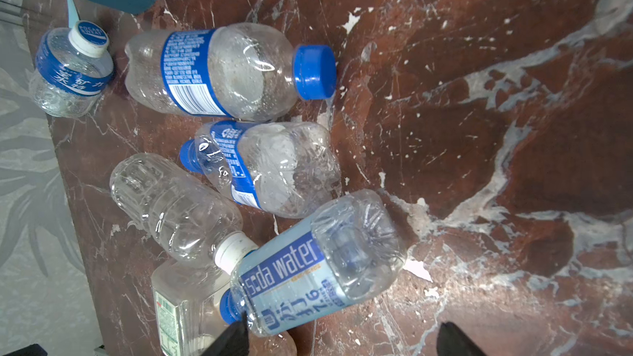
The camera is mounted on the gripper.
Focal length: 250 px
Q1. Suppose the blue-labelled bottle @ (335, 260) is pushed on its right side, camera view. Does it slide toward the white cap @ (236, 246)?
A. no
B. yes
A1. B

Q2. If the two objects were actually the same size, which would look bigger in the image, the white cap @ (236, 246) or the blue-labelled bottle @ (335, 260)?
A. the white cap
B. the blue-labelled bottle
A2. B

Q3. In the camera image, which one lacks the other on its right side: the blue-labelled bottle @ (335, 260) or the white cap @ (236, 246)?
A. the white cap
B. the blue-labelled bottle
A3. B

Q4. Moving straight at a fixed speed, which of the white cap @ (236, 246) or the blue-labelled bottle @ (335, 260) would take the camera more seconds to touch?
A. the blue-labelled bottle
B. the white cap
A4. B

